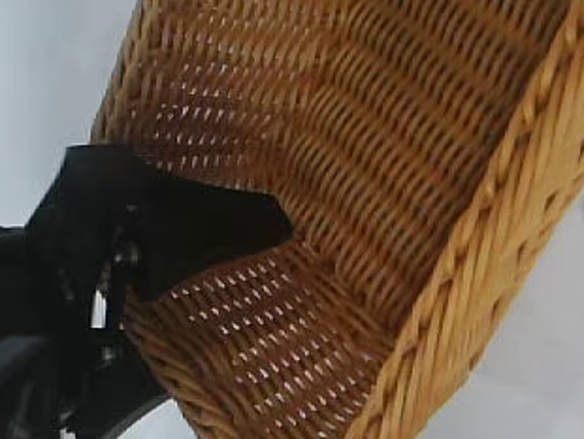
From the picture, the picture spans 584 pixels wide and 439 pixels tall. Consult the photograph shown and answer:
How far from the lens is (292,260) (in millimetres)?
396

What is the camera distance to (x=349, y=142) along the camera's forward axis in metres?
0.387

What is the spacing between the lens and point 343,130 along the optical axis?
389 millimetres

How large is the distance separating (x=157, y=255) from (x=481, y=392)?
0.407 feet

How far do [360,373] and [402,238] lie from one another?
5.3 cm

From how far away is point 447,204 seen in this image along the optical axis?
35.1 centimetres

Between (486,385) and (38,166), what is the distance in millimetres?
338

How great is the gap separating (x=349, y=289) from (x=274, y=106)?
83 millimetres

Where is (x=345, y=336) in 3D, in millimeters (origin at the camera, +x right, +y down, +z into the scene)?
(21, 45, 374)

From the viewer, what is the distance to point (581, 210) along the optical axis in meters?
0.315

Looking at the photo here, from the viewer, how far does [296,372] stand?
357mm

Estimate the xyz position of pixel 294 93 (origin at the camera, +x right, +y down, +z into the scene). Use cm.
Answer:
(0.1, -5.3, 40.4)

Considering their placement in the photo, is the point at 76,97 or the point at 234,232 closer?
the point at 234,232

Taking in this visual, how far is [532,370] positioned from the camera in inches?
12.98

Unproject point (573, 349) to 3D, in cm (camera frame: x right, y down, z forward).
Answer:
(9.3, 4.3, 31.7)

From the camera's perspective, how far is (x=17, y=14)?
60.0 centimetres

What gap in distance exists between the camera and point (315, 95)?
40.1 centimetres

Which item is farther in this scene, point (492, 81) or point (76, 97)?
point (76, 97)

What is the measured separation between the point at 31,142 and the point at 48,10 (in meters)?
0.079

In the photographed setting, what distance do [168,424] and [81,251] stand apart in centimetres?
19.0
